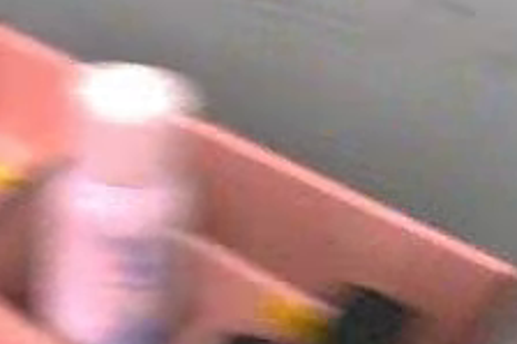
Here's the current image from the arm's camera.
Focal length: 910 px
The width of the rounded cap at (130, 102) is 3.0 cm.
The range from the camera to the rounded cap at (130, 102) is 26.7 cm.
